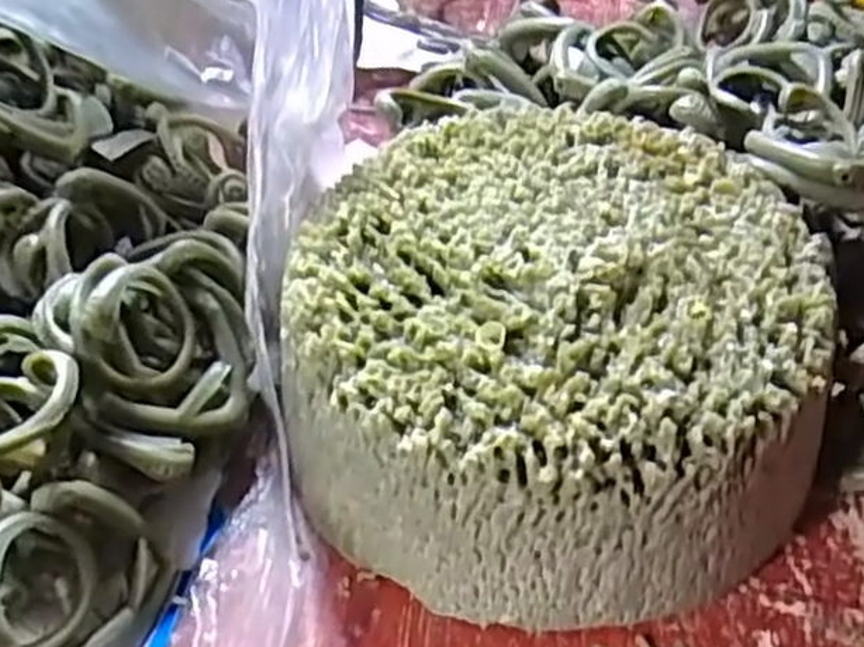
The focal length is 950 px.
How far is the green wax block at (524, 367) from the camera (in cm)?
18.6
